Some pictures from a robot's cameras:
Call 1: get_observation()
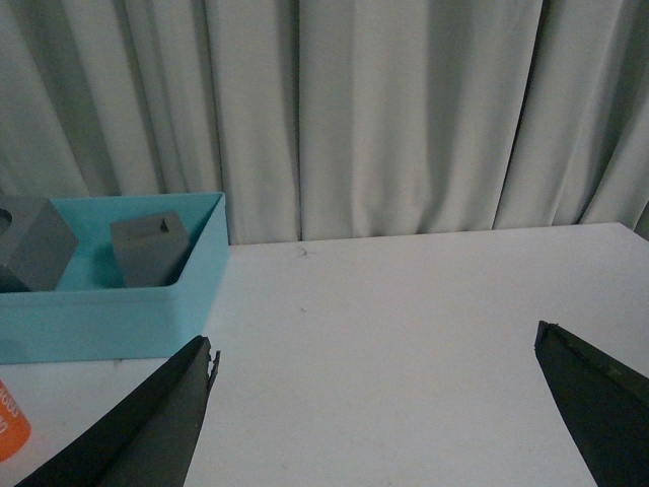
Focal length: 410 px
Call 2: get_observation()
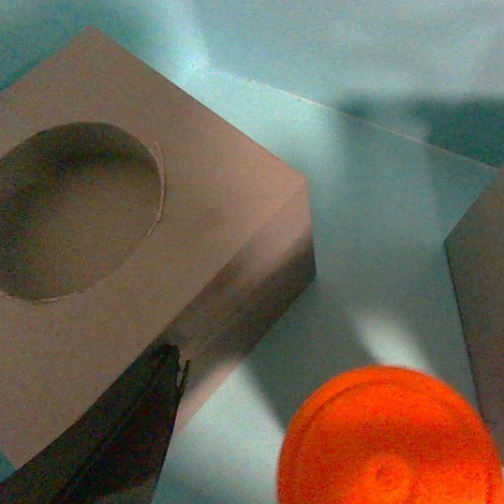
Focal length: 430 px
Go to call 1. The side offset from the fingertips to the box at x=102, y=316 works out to 23.6 centimetres to the left.
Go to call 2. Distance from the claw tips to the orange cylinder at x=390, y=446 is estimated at 2.6 centimetres.
